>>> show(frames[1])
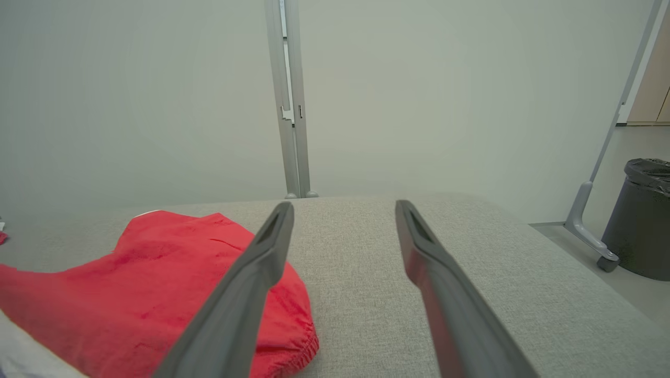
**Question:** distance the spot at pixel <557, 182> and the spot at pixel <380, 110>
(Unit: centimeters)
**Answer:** 67.3 cm

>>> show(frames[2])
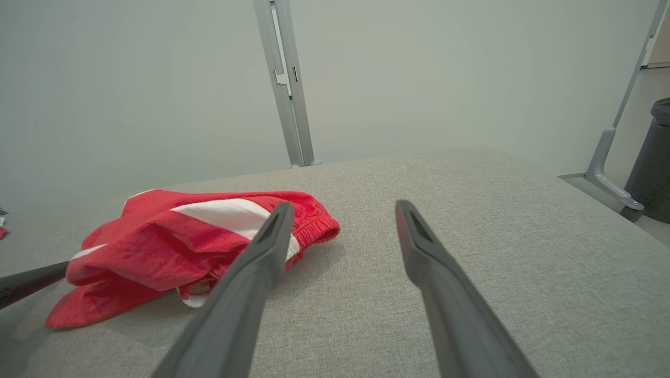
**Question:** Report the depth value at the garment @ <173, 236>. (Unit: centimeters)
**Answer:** 17.8 cm

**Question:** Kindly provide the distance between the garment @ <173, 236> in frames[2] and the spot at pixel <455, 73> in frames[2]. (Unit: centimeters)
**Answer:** 74.1 cm

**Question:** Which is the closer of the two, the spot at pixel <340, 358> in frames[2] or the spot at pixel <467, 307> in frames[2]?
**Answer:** The spot at pixel <467, 307> in frames[2]

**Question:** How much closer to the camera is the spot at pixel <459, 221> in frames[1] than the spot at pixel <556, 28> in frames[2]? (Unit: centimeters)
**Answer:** 22.2 cm

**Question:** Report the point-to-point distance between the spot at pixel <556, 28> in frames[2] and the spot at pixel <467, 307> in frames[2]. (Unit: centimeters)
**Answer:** 89.7 cm

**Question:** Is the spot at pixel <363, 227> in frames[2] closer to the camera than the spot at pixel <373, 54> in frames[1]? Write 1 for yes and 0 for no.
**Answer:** 1

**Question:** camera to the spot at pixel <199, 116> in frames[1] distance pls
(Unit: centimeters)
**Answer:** 68.7 cm

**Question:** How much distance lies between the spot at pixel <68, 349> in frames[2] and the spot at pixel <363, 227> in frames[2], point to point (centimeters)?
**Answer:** 28.2 cm

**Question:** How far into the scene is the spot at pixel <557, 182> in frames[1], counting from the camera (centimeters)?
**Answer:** 85.2 cm

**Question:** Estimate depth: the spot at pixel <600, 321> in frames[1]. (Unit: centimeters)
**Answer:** 24.3 cm

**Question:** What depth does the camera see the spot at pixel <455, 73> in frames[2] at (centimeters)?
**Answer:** 67.7 cm

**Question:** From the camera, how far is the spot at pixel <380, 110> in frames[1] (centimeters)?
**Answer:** 72.2 cm

